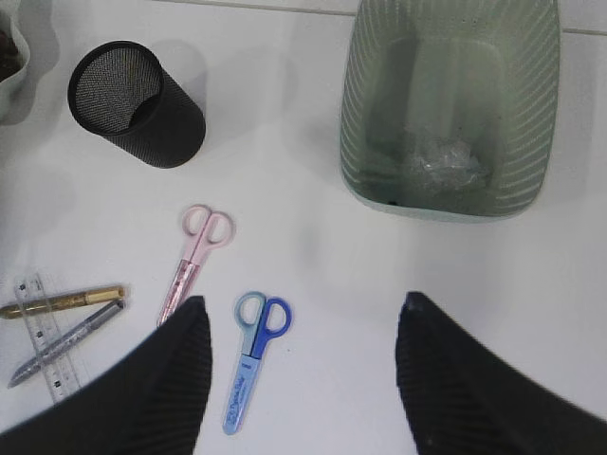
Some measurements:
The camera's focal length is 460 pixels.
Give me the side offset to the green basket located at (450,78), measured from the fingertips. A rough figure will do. Right: 6in.
